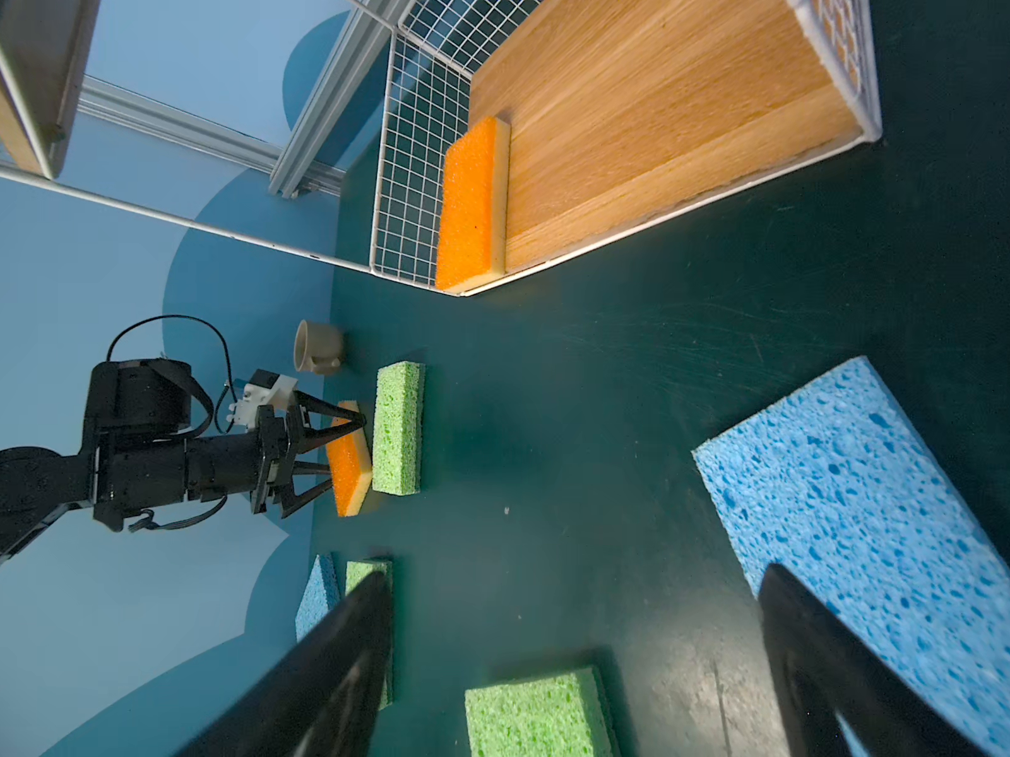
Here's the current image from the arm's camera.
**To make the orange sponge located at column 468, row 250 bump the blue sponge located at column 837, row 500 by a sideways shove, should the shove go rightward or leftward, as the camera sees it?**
rightward

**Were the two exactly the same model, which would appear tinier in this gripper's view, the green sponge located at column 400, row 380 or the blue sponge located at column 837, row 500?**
the green sponge

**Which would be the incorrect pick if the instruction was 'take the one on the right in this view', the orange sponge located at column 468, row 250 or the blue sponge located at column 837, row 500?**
the orange sponge

